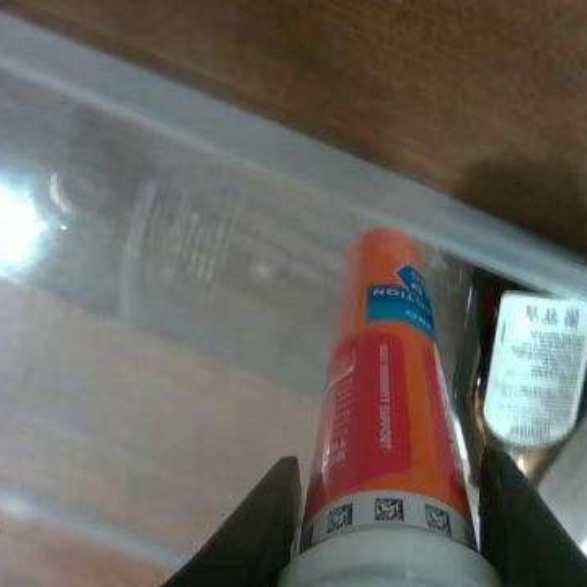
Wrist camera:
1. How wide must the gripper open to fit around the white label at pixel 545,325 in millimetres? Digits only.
35
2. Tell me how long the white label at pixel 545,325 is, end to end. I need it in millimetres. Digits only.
54
